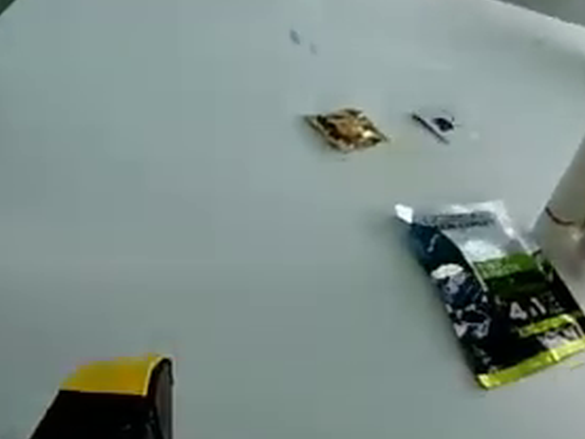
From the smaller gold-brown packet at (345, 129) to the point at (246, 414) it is 28.8 cm.
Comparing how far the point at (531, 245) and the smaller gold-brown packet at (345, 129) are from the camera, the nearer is the point at (531, 245).
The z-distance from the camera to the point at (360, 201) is 35.2 cm.
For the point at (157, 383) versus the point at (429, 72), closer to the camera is the point at (157, 383).
